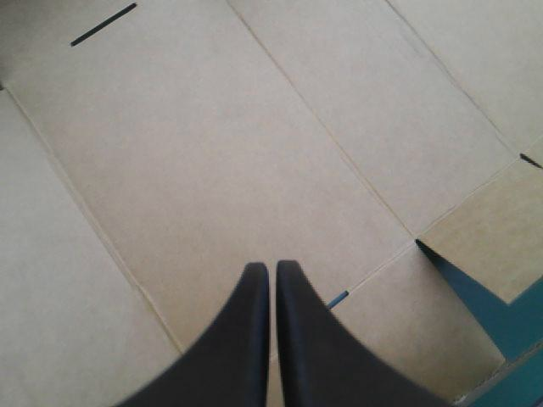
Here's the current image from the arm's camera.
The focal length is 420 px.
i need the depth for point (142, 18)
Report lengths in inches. 13.5 in
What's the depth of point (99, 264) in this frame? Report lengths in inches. 12.1 in
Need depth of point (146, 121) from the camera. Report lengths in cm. 32.6 cm
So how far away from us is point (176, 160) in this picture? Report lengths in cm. 32.1 cm
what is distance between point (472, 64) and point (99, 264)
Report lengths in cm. 32.4 cm
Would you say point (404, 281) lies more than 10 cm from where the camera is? yes
